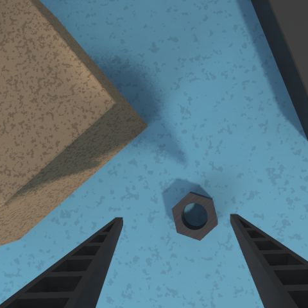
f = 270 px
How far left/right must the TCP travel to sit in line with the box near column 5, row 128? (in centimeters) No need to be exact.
left by 11 centimeters
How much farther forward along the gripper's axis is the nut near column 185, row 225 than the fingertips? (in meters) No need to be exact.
0.04 meters
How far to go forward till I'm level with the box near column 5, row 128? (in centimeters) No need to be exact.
2 centimeters
